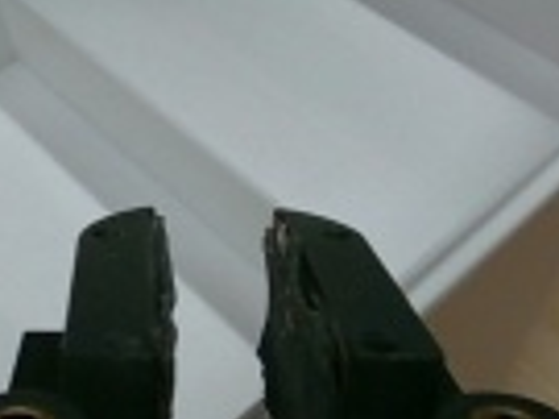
The point at (242, 105) sits 18.2 cm from the camera.
Looking through the camera, the point at (498, 412) is about 7.4 cm away.
The point at (407, 10) sits 19.6 cm from the camera.
From the lens, the point at (35, 300) is about 15.8 cm away.
The Euclidean distance from the point at (407, 10) to the point at (6, 267) measures 9.9 cm.
Straight-line distance, the point at (412, 39) to the point at (445, 101): 1.8 cm.
The z-distance from the camera to the point at (445, 101) is 18.2 cm.
Of the point at (6, 267) and the point at (412, 39), the one farther from the camera is the point at (412, 39).
